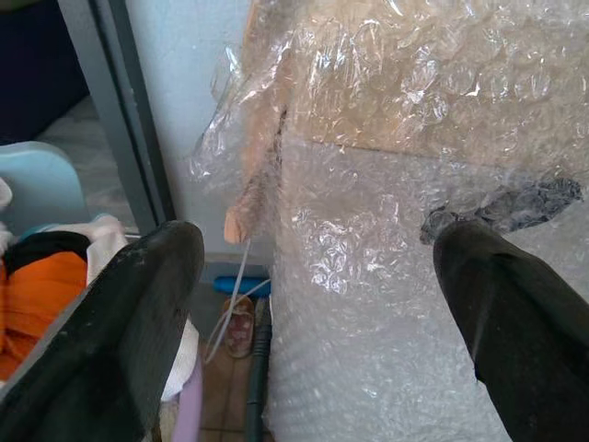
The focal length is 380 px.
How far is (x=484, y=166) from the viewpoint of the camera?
0.126 m

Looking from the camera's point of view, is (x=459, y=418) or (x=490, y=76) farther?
(x=459, y=418)

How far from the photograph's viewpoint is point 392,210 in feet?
0.470

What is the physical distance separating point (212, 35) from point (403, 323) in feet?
2.086

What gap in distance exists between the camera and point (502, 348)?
7.2 centimetres

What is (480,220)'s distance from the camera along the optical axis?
0.136m

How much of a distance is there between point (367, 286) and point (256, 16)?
124 millimetres

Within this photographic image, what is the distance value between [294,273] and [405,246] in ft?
0.208

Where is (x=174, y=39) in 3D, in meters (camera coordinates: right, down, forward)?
(-0.220, -0.315, 0.657)

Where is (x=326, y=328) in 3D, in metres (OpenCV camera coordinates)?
(0.014, 0.057, 0.194)

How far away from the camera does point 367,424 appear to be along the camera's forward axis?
0.224 meters

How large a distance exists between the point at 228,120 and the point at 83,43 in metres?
0.608

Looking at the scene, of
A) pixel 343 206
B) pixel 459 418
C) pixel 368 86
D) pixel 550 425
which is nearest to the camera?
pixel 550 425

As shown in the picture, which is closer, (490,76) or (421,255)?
(490,76)

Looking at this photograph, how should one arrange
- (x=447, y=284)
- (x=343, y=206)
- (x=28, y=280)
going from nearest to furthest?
(x=447, y=284), (x=343, y=206), (x=28, y=280)

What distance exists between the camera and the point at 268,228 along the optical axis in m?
0.198

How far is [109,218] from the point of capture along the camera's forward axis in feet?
1.179

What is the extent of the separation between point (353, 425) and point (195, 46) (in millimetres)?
652

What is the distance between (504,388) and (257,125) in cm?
11.9

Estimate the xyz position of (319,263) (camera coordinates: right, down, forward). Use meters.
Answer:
(0.010, 0.021, 0.174)

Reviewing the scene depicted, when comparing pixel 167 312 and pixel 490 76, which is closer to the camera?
pixel 167 312

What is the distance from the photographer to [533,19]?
0.112 metres

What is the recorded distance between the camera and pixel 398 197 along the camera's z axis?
0.140m
